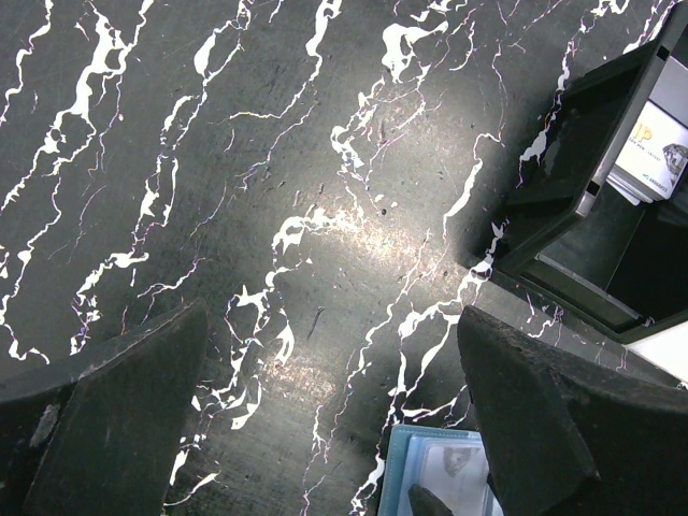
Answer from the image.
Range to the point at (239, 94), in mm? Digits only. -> 273
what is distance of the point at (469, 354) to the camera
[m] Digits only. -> 0.136
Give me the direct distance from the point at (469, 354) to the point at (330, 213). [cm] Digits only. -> 17.0
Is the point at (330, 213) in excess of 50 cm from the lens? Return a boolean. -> false
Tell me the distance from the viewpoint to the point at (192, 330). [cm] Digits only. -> 13.4
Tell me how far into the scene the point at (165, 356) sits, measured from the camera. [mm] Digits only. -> 113
